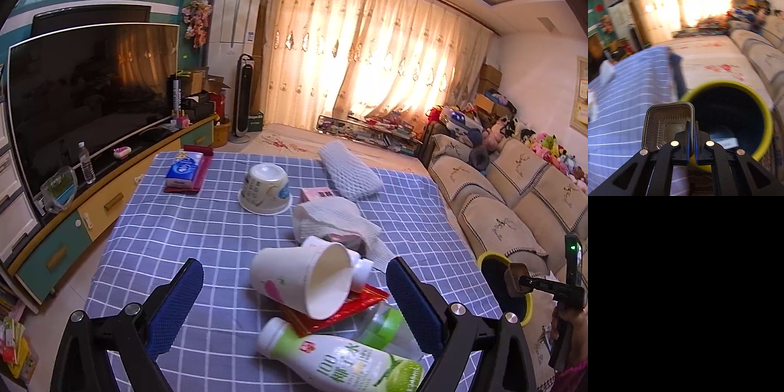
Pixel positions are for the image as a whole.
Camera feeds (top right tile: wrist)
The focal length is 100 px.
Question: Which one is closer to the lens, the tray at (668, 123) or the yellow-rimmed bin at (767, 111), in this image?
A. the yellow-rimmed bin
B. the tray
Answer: B

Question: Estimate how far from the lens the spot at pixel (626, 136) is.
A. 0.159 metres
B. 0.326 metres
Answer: A

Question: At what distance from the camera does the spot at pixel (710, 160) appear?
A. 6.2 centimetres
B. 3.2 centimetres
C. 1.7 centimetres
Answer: A

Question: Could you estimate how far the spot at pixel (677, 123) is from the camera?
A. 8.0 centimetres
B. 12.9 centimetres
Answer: B

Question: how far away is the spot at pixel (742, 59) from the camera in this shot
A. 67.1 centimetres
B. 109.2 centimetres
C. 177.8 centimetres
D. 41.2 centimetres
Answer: B

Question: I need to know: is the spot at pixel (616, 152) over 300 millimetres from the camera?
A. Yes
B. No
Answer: B

